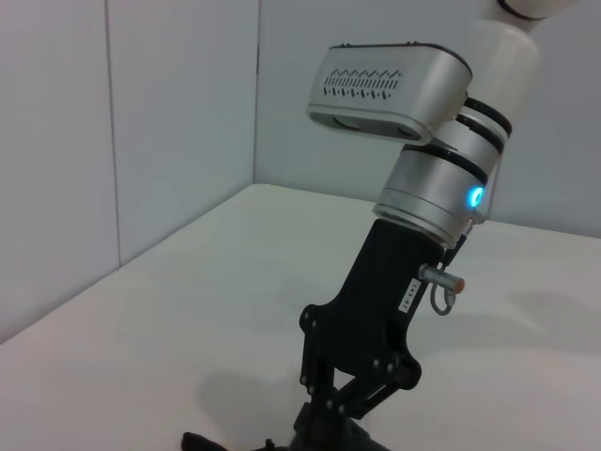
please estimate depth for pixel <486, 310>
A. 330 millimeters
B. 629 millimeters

B

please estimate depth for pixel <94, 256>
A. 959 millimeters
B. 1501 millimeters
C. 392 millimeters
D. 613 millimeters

D

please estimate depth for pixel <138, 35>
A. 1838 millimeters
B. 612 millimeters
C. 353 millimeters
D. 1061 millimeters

B

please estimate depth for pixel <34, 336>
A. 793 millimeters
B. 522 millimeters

B

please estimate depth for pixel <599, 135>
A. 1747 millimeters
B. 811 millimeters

B

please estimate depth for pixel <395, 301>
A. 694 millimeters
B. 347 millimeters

B

